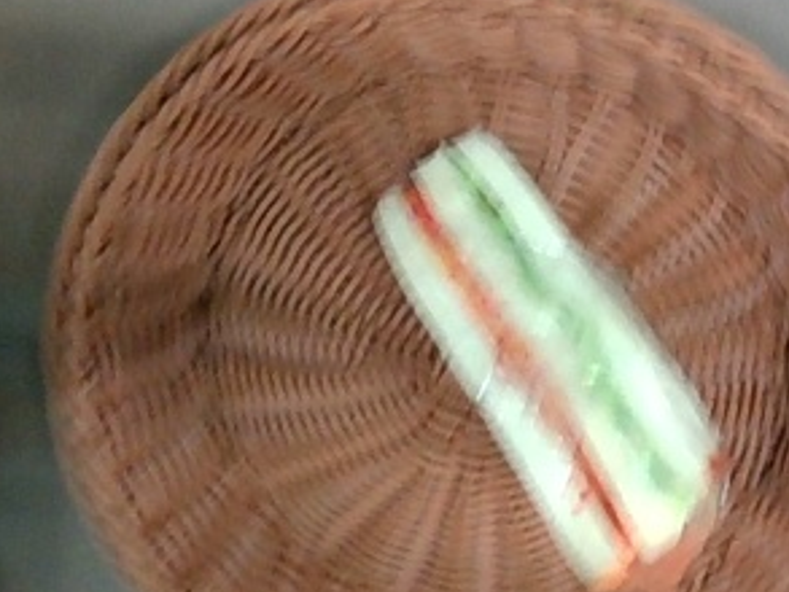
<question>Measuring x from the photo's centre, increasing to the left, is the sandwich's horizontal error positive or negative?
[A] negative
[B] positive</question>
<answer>[A]</answer>
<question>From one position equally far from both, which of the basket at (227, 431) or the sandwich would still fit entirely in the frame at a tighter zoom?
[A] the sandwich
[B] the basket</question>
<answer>[A]</answer>
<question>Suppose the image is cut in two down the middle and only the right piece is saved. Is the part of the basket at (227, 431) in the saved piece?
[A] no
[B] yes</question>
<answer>[A]</answer>
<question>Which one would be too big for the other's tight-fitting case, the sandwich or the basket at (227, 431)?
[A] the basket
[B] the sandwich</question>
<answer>[A]</answer>
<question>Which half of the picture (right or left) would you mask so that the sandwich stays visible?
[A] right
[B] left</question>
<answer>[B]</answer>
